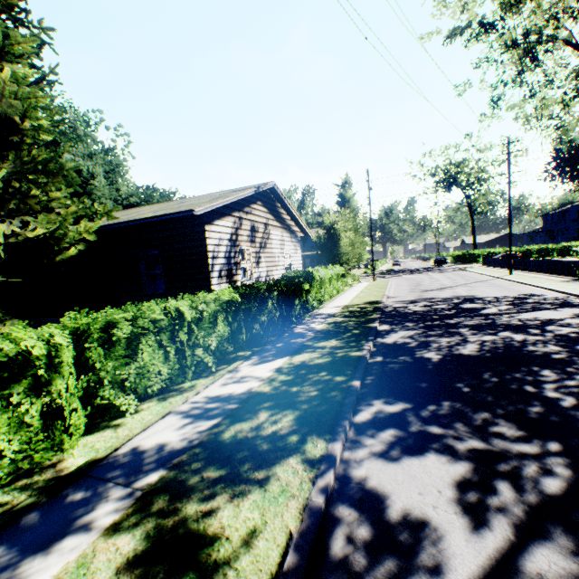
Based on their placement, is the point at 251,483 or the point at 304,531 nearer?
the point at 304,531

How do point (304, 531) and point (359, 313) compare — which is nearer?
point (304, 531)

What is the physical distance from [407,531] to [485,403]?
10.4 ft

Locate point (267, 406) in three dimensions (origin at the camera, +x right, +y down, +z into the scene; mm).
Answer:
(-409, 2161, 5340)

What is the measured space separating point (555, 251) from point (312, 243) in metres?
41.7

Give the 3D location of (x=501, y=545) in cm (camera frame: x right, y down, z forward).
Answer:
(192, 231, 262)

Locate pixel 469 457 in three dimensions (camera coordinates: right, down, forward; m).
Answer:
(2.33, 2.18, 3.76)

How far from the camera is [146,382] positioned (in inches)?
228

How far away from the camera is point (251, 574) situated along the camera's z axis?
2.44 meters

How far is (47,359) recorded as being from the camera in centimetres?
416

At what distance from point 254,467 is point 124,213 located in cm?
1504

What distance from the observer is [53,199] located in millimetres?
10055

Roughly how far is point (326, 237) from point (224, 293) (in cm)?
1595

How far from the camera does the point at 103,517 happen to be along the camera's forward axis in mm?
3170

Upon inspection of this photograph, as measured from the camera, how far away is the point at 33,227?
9.09 m

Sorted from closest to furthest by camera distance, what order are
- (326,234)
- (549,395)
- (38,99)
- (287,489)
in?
(287,489), (549,395), (38,99), (326,234)

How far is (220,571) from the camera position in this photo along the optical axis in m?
2.49

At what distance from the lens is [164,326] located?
6.21 m

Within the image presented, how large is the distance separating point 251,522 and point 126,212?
16.3 meters

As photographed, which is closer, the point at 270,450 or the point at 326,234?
the point at 270,450

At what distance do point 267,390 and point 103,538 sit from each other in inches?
136

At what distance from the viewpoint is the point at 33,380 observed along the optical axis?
4.05 m

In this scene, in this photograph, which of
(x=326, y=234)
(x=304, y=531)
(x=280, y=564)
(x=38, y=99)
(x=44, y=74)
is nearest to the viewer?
(x=280, y=564)
